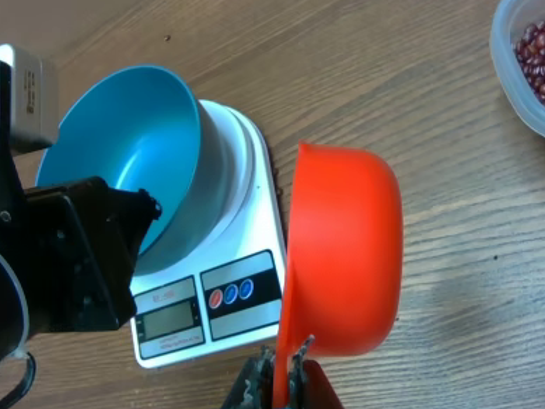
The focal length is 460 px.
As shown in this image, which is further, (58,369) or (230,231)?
(58,369)

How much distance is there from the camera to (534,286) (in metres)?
0.270

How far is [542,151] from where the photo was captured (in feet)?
0.955

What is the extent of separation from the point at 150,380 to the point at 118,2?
44.9cm

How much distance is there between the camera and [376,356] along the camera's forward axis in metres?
0.304

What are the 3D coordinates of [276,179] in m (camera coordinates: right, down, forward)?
(0.004, -0.021, 0.388)

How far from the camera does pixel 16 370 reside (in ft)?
1.562

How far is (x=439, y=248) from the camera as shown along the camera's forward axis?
1.003 feet

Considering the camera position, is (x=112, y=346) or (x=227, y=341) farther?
(x=112, y=346)

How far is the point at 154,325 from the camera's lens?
0.382 metres

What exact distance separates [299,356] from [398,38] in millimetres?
343

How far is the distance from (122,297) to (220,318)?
0.517 feet

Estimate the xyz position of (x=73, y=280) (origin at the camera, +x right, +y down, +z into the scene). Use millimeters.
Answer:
(-88, 34, 204)

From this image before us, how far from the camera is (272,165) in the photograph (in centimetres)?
39.6

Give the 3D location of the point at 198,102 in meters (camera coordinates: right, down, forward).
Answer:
(-0.050, -0.069, 0.316)

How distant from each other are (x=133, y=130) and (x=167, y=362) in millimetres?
199

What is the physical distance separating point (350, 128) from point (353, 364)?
0.183m

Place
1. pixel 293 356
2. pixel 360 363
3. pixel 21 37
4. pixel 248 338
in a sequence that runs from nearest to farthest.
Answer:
pixel 293 356 → pixel 360 363 → pixel 248 338 → pixel 21 37

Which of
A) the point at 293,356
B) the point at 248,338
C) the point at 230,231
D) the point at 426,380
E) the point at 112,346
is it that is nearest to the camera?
the point at 293,356

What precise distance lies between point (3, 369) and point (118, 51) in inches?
14.96

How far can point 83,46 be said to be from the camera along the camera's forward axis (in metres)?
0.604

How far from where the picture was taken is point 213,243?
1.216 ft

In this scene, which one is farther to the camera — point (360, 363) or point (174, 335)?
point (174, 335)
